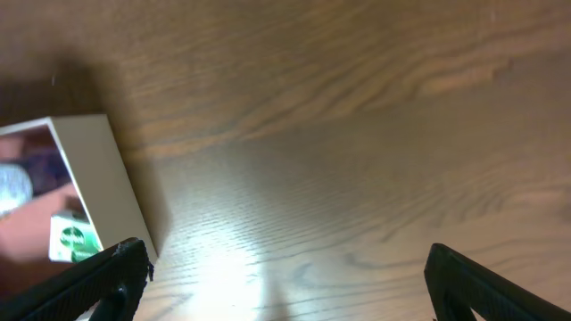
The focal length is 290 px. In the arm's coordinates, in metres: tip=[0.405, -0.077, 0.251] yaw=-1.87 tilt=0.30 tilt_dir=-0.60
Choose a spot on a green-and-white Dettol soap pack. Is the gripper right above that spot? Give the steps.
Green-and-white Dettol soap pack: at (74, 244)
Going straight down, the gripper lands at: (263, 157)
Offset right in the picture ~ -0.215 m
Offset up in the picture ~ -0.096 m
Picture right, in the arm's axes = (cos(yaw), sin(yaw)) = (cos(-1.87), sin(-1.87)) = (-0.295, -0.956)
Picture up, in the arm's axes = (-sin(yaw), cos(yaw)) = (0.956, -0.295)
Move = offset right * picture right + offset up * picture up = -0.215 * (-0.295, -0.956) + (-0.096) * (0.956, -0.295) = (-0.028, 0.234) m
Goal = tip + move = (0.405, -0.077) + (-0.028, 0.234) = (0.377, 0.157) m
Length of the move = sqrt((-0.028)**2 + 0.234**2) = 0.236 m
Lined up (within 0.02 m)? 0.236 >= 0.02, so no
